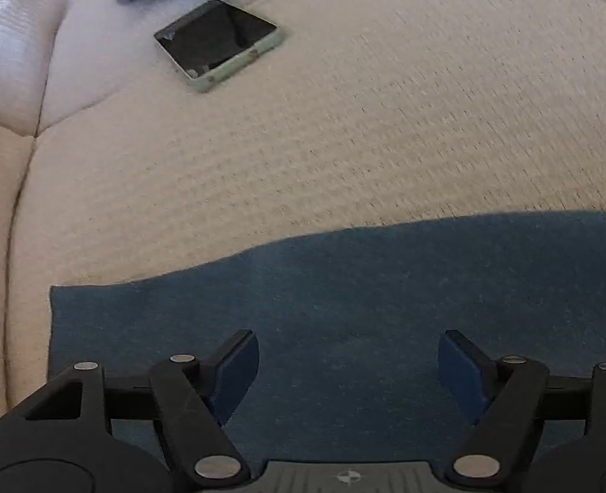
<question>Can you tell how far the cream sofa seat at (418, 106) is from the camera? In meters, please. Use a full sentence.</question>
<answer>The cream sofa seat at (418, 106) lies at roughly 0.225 meters from the camera.</answer>
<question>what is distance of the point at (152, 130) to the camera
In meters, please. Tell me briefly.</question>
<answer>The point at (152, 130) is at a depth of 0.297 meters.</answer>
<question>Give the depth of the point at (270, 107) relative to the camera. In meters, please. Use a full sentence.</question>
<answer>Looking through the camera, the point at (270, 107) is about 0.265 meters away.</answer>
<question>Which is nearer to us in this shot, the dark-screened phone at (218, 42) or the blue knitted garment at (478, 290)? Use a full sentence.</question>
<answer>Of the two, the dark-screened phone at (218, 42) and the blue knitted garment at (478, 290), the one nearest the camera is the blue knitted garment.</answer>
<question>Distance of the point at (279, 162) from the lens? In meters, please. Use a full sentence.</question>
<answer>The point at (279, 162) lies at roughly 0.244 meters from the camera.</answer>
